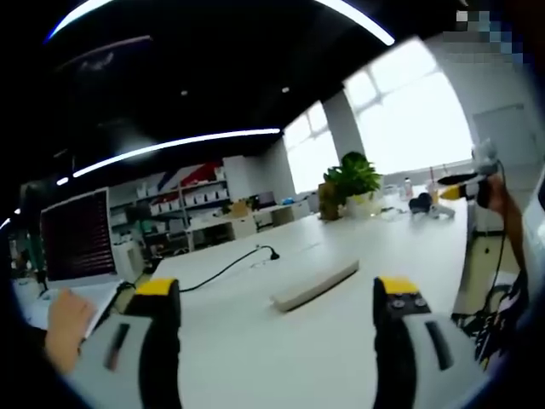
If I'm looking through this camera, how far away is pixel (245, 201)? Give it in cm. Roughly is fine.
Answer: around 318 cm
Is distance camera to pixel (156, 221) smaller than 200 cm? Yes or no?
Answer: no
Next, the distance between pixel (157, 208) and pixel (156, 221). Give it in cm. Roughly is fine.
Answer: around 38 cm
